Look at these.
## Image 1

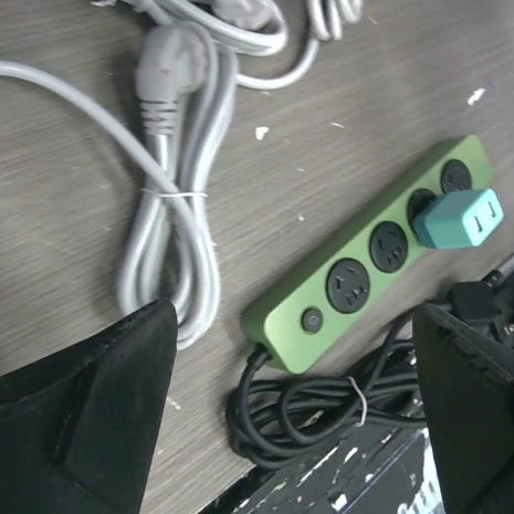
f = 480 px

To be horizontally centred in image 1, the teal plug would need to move left.
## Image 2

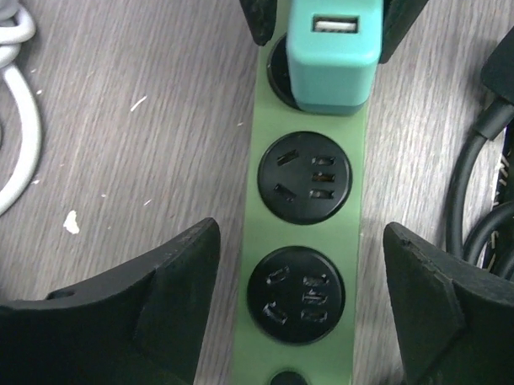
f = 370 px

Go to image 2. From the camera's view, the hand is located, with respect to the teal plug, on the left.
